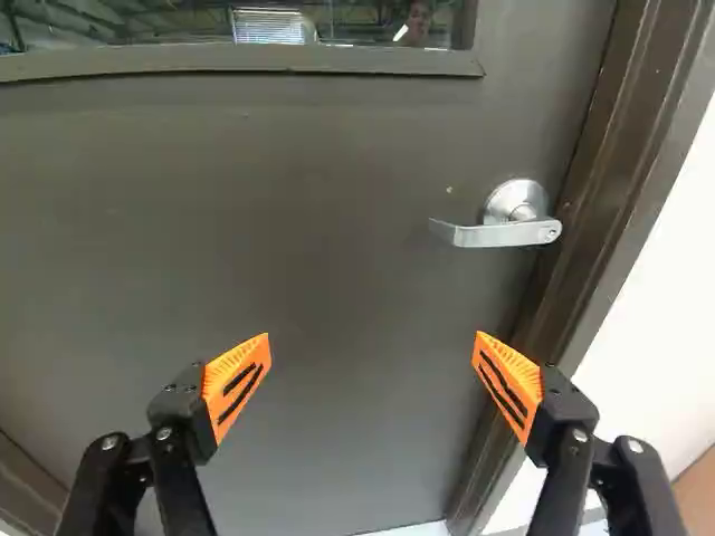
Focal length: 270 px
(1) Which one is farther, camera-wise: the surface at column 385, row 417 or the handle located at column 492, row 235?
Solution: the surface at column 385, row 417
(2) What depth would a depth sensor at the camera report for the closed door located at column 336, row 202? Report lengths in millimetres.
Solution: 315 mm
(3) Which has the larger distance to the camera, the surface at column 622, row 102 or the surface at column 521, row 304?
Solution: the surface at column 521, row 304
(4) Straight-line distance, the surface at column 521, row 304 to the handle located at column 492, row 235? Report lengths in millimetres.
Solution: 210 mm
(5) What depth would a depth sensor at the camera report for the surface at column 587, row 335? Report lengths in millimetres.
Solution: 365 mm
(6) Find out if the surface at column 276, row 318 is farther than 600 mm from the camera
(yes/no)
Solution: no
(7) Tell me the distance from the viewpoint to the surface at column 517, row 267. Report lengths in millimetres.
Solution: 399 mm
